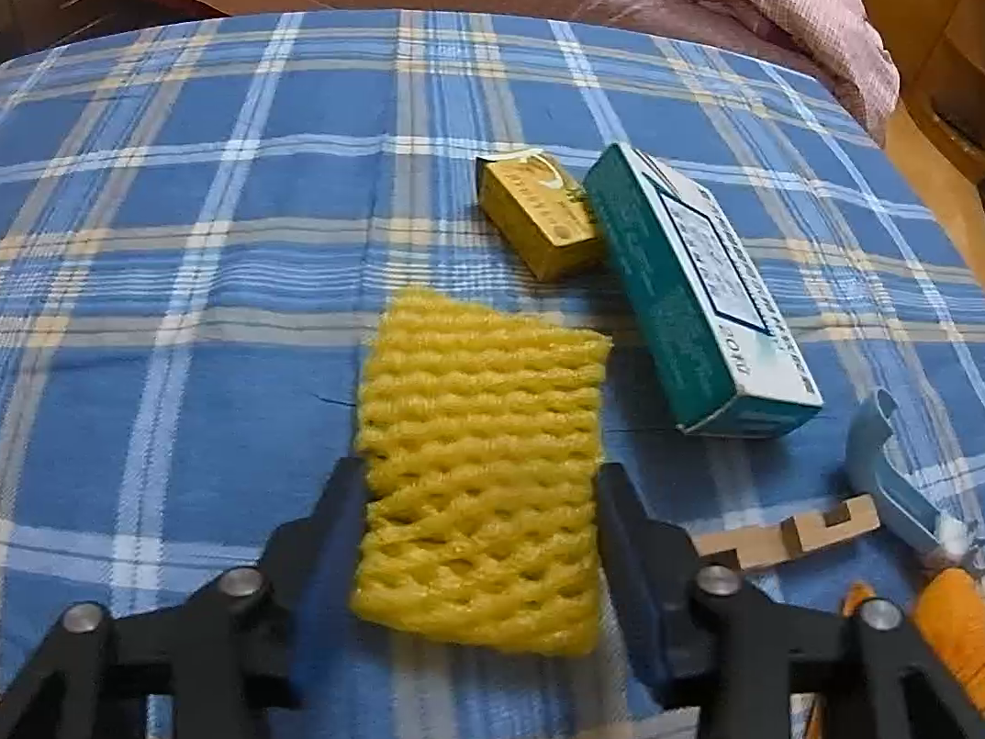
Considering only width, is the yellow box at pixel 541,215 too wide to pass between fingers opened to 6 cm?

No.

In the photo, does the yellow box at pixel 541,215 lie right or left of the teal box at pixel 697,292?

Left.

